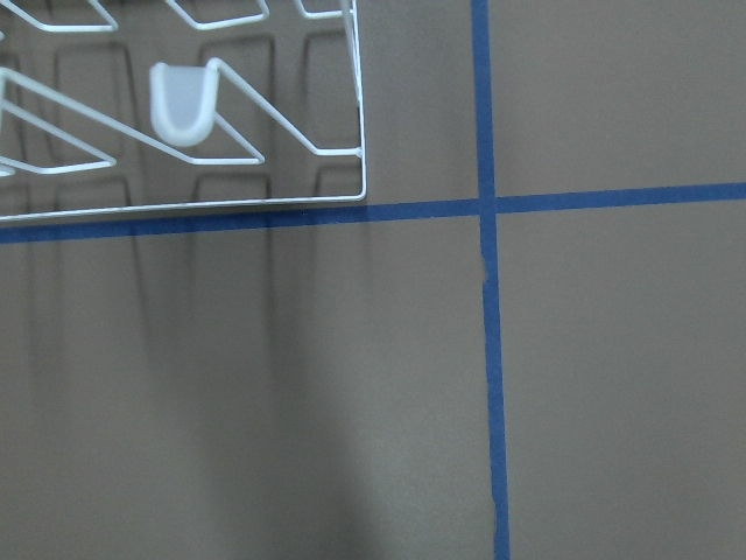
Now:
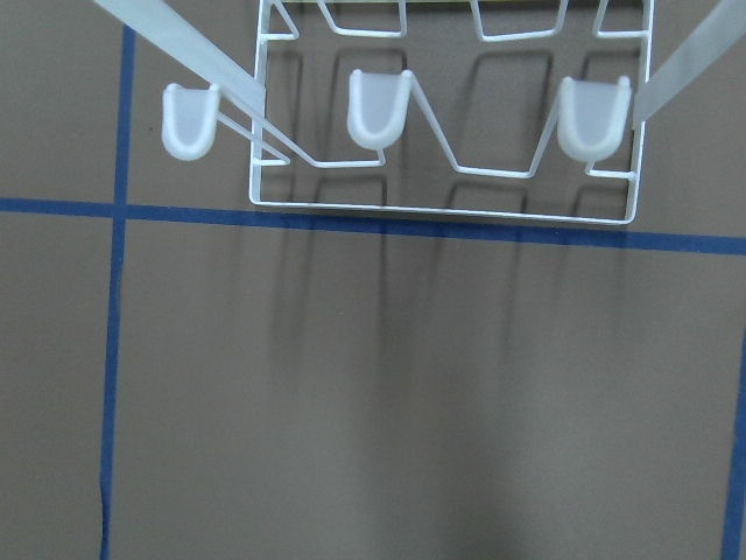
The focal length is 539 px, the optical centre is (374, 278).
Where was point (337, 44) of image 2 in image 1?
[55, 42]
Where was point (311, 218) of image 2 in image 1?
[53, 228]
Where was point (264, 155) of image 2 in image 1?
out of view
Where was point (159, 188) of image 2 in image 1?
out of view
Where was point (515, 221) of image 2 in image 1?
[262, 207]
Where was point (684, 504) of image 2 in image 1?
[453, 452]
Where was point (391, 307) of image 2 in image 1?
[153, 309]
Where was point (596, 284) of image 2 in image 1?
[346, 259]
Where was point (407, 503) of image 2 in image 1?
[200, 502]
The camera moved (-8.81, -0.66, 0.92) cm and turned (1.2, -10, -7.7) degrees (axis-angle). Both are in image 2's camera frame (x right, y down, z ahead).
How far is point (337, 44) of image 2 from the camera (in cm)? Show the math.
In image 1: (55, 42)
Lens distortion: small
Without the rotation = (55, 42) rotated by (-1.2, 10, 7.7) degrees = (203, 41)
Disparity in x = 203 − 337 = -134 px
Pixels from centre = 203 − 374 = -171 px
Depth = (focal length × move right − pixels from centre × move ahead) / disparity = (539 × (-8.81) − (-171) × 0.92) / (-134) = (-4748.59 − (-157.32)) / (-134) = -4591.27 / (-134) = 34.3 cm
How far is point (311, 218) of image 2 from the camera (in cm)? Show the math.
In image 1: (53, 228)
Lens distortion: small
Without the rotation = (53, 228) rotated by (-1.2, 10, 7.7) degrees = (178, 210)
Disparity in x = 178 − 311 = -133 px
Pixels from centre = 178 − 374 = -196 px
Depth = (focal length × move right − pixels from centre × move ahead) / disparity = (539 × (-8.81) − (-196) × 0.92) / (-133) = (-4748.59 − (-180.32)) / (-133) = -4568.27 / (-133) = 34.3 cm
